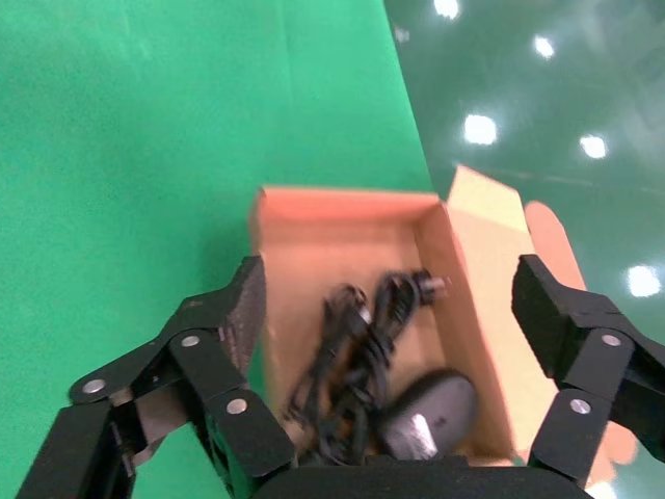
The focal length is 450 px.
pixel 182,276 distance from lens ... 36.4 cm.
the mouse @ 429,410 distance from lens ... 35.2 cm.
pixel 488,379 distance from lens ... 37.4 cm.
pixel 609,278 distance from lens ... 56.8 cm.
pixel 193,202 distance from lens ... 39.3 cm.
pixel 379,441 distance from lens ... 33.8 cm.
